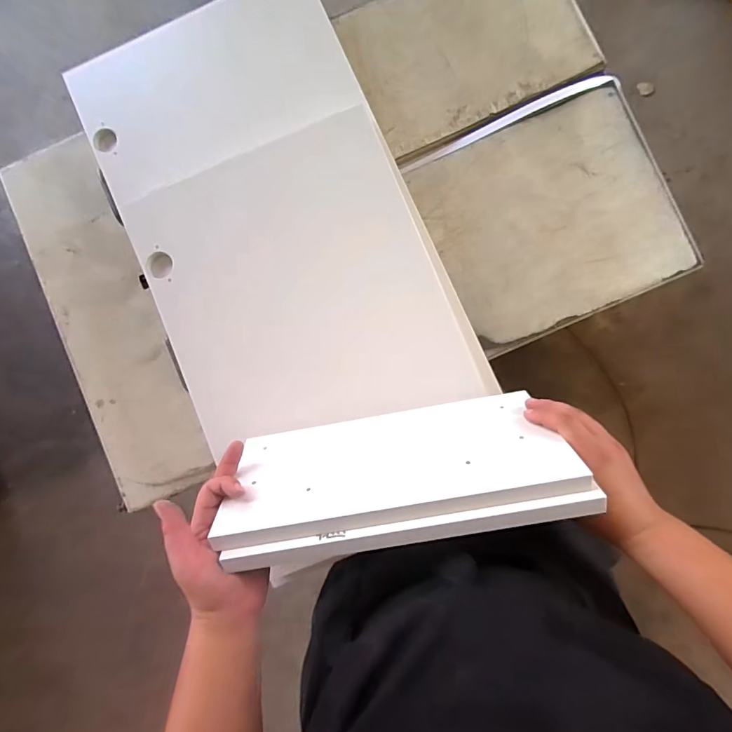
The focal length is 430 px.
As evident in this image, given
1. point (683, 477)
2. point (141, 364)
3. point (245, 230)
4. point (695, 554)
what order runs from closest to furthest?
point (695, 554)
point (245, 230)
point (141, 364)
point (683, 477)

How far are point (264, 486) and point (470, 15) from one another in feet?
2.292

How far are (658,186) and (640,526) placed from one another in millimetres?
477

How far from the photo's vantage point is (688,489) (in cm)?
120.9

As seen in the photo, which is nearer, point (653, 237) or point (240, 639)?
point (240, 639)

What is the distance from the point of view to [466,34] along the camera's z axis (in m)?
0.621

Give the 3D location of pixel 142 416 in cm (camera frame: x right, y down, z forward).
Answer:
(-33.0, 7.4, 64.1)

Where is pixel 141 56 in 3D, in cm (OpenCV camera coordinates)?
(-31.7, -43.7, 61.2)

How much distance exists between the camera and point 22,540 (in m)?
1.348

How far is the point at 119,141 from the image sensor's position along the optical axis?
2.013 feet

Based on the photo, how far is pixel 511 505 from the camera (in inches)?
15.41

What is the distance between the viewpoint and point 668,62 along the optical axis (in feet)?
4.089

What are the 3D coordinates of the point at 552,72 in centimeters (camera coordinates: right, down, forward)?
(26.7, -42.1, 62.2)

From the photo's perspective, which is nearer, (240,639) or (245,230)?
(240,639)

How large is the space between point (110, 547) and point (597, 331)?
1.730 metres

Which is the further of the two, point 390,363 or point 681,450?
point 681,450

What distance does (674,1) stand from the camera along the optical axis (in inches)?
48.51

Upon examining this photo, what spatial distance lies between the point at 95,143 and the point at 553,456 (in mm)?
711

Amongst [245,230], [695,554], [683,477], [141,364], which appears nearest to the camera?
[695,554]

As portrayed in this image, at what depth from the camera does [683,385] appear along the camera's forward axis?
1.211 m

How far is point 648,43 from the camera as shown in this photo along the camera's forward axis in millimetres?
1259

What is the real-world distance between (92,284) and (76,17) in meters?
1.233

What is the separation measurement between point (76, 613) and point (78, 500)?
404 mm
